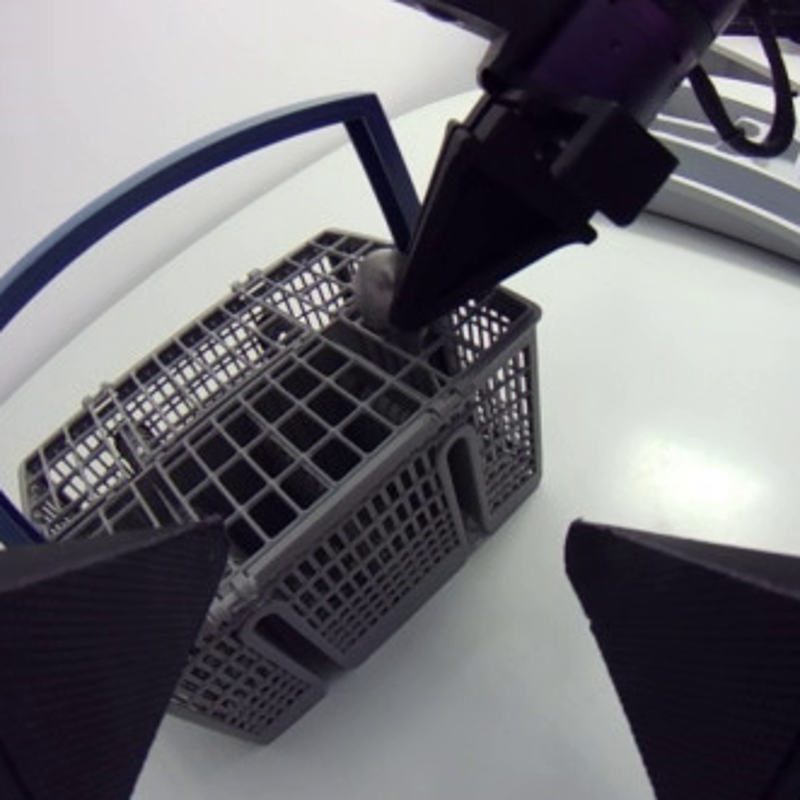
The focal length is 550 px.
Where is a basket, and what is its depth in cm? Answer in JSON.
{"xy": [286, 426], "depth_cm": 20.0}
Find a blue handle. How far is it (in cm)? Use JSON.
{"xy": [351, 109], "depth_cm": 18.7}
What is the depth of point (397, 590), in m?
0.236
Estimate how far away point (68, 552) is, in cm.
6.2
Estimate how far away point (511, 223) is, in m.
0.159
